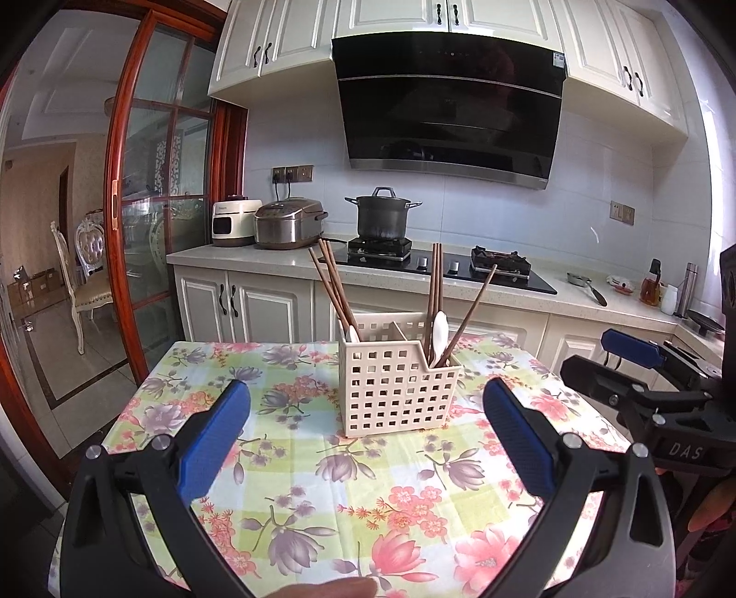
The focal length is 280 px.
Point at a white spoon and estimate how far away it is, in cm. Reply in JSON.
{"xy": [440, 330], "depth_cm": 35.4}
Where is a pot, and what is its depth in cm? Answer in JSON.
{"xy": [382, 216], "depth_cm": 98.9}
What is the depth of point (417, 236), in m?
1.326
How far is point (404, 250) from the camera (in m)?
1.016
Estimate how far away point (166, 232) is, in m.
1.195
